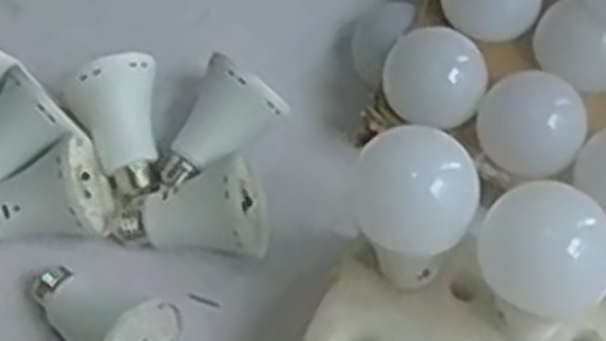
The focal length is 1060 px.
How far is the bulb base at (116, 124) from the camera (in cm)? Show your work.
Edges: (117, 53), (120, 196)
True size ≈ 9.1 cm
Size in pixels = √((120 - 117)² + (196 - 53)²) = 143 px
Depth = focal length × true size / size in pixels = 1060 × 9.1 / 143 = 67.5 cm
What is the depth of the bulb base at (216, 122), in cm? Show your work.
Edges: (225, 55), (162, 192)
True size ≈ 9.6 cm
Size in pixels = √((225 - 162)² + (192 - 55)²) = 151 px
Depth = focal length × true size / size in pixels = 1060 × 9.6 / 151 = 67.4 cm
